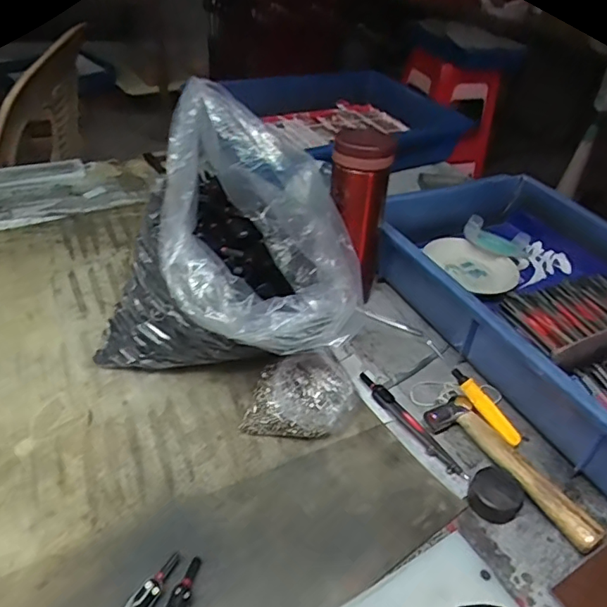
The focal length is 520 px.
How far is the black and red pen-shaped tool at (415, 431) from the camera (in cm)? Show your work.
Edge pixels: (360, 373), (464, 478)
Physical size parallel to the image plane ≈ 13.5 cm
Apparent size = √((464 − 360)² + (478 − 373)²) = 148 px
Depth = focal length × physical size / apparent size = 520 × 13.5 / 148 = 47.4 cm
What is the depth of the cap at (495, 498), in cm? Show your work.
Edge pixels: (471, 479), (519, 511)
Physical size parallel to the image plane ≈ 4.6 cm
Apparent size = √((519 − 471)² + (511 − 479)²) = 58 px
Depth = focal length × physical size / apparent size = 520 × 4.6 / 58 = 41.2 cm
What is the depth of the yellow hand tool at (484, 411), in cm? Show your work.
Edge pixels: (452, 371), (519, 443)
Physical size parallel to the image plane ≈ 9.1 cm
Apparent size = √((519 − 452)² + (443 − 371)²) = 98 px
Depth = focal length × physical size / apparent size = 520 × 9.1 / 98 = 48.3 cm
